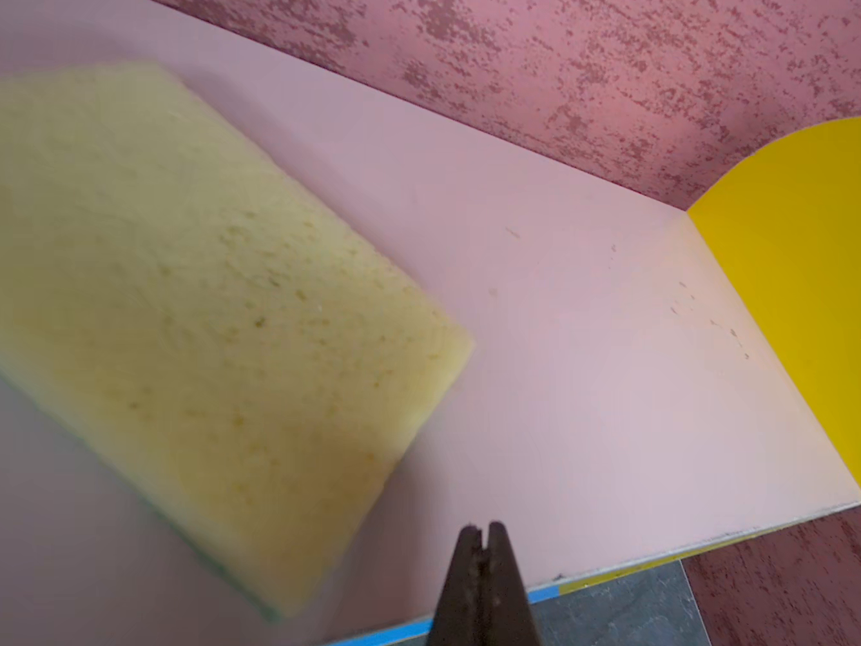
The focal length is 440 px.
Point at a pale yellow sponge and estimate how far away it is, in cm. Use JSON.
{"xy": [111, 245], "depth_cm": 9.0}
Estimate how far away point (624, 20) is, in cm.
26.0
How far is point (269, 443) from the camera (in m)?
0.086
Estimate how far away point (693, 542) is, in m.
0.149
